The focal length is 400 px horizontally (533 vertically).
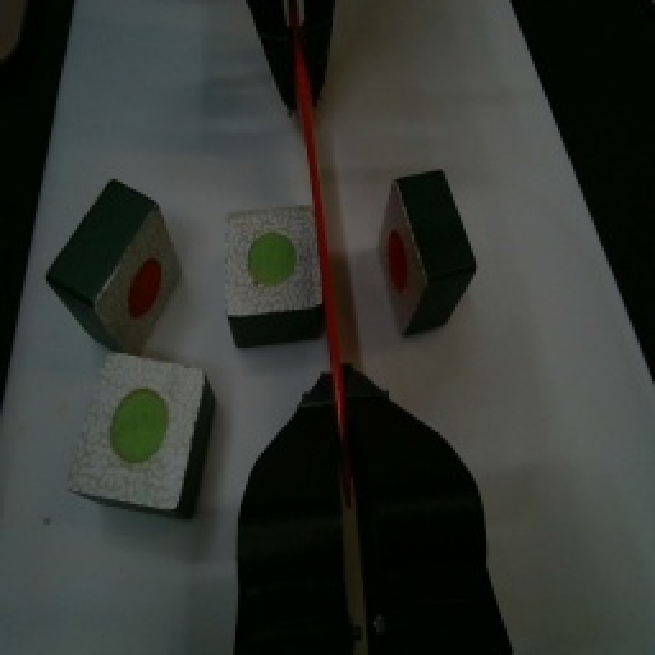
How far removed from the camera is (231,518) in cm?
14.5

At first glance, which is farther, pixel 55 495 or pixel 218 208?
pixel 218 208

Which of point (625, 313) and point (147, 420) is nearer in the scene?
point (147, 420)

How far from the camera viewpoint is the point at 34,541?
0.140 metres

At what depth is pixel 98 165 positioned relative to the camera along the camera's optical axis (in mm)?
193

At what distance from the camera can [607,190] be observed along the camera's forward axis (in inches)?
8.16

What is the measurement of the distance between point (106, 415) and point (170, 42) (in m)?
0.170

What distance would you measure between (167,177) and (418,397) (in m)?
0.142

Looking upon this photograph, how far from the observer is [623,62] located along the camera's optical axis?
239 mm

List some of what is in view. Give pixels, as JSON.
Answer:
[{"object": "red knife", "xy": [321, 234]}]

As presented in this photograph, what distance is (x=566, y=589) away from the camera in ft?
0.478

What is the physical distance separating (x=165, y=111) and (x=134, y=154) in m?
0.025

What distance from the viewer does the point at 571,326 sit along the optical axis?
0.181m

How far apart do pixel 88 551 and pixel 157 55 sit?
19.1 centimetres

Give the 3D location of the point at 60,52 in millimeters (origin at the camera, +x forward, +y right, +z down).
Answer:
(214, -147, -116)

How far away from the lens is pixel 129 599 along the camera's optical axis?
0.136 m

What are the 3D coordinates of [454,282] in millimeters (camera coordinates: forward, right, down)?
(145, 46, -14)
